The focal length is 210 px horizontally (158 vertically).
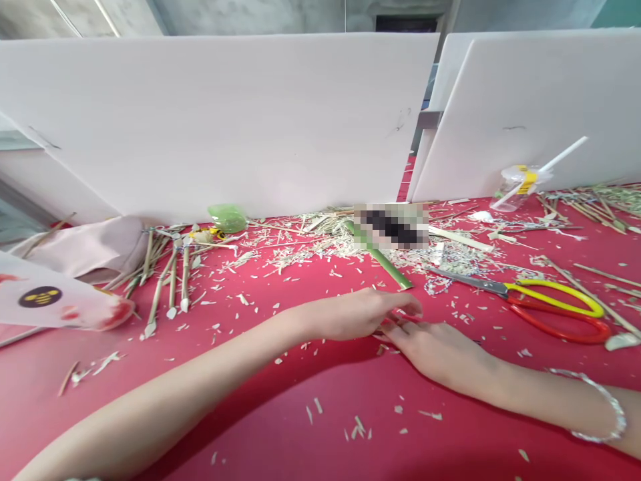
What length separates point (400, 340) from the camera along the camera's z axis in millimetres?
225

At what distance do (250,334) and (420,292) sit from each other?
0.251m

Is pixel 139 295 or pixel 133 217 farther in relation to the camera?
pixel 133 217

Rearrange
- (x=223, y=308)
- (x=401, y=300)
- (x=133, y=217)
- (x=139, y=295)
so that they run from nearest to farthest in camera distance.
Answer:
1. (x=401, y=300)
2. (x=223, y=308)
3. (x=139, y=295)
4. (x=133, y=217)

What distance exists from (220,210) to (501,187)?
70.9 cm

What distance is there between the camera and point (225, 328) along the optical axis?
0.306 metres

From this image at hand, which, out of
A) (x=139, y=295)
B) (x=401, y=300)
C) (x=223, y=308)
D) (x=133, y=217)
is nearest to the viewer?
(x=401, y=300)

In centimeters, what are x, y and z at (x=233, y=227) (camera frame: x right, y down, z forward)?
(-20.7, -4.3, 52.4)

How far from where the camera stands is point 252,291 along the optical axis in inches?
14.10

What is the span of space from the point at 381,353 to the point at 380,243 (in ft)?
0.866

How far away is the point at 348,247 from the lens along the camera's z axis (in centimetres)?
43.2

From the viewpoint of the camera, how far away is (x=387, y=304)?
20.9 cm

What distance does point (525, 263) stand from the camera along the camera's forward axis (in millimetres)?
349

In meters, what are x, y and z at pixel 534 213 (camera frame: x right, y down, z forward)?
(0.541, -0.092, 0.484)

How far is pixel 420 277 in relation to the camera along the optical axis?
0.345 m

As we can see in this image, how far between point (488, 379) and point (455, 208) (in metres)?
0.502

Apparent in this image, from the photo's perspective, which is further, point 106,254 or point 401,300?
point 106,254

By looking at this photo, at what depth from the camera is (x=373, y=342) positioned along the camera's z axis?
263 millimetres

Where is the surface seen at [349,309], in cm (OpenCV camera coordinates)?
(2.9, 8.8, 20.2)

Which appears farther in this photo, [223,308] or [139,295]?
[139,295]

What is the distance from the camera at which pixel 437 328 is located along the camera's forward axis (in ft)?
0.733

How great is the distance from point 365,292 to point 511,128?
0.544 m

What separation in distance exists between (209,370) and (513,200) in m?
0.726
